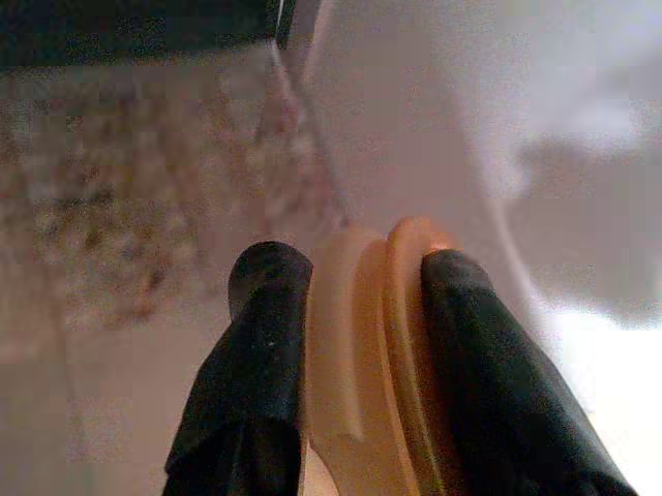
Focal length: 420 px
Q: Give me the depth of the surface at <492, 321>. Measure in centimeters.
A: 6.3 cm
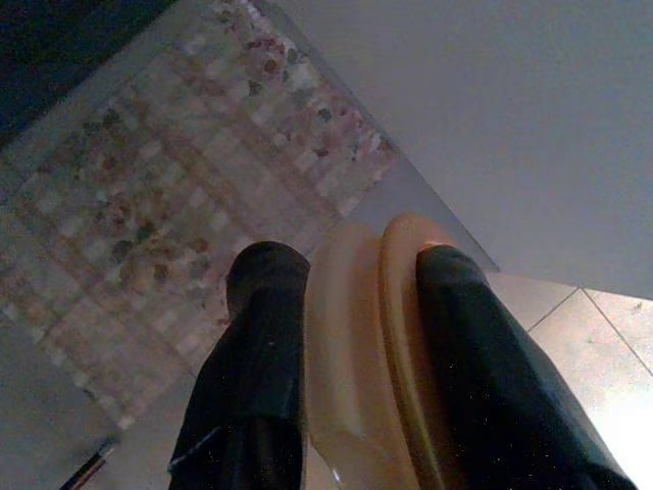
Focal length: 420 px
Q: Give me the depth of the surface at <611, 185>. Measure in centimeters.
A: 29.4 cm
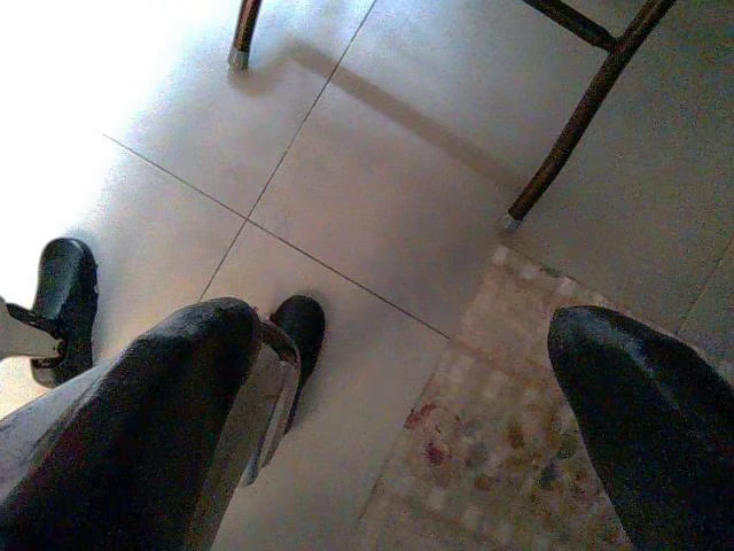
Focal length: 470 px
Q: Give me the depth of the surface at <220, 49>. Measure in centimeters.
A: 60.2 cm
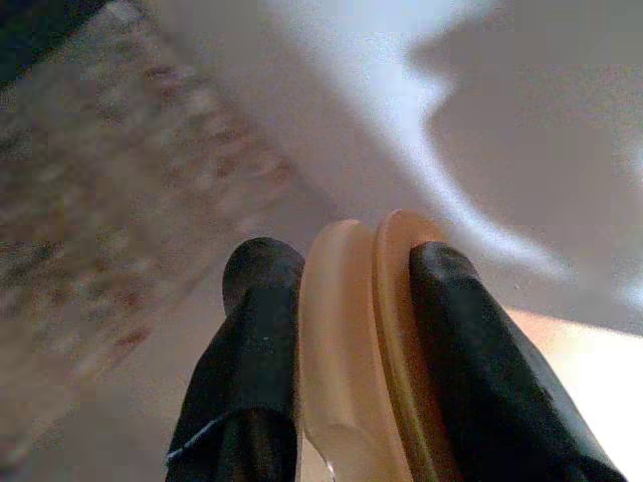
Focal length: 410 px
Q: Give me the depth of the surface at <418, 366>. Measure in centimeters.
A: 6.7 cm
